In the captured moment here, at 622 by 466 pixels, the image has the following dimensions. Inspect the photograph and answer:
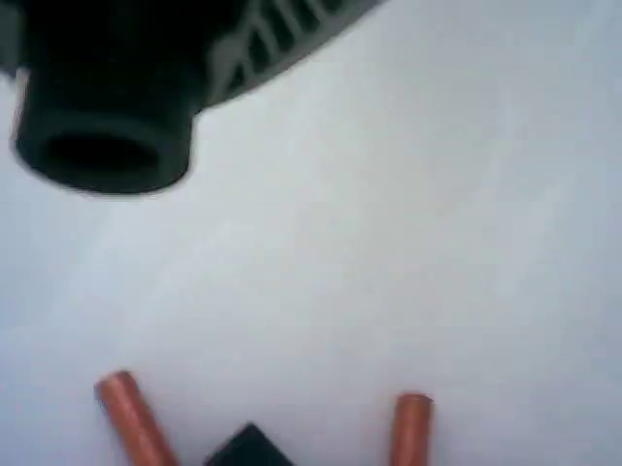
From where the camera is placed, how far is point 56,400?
0.260m

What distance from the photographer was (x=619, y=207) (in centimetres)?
24.9

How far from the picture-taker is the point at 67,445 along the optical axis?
0.862 ft

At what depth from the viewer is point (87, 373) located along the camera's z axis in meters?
0.260

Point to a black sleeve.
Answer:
(97, 136)

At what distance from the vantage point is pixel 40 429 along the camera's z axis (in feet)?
0.854

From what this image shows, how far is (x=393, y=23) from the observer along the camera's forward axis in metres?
0.229
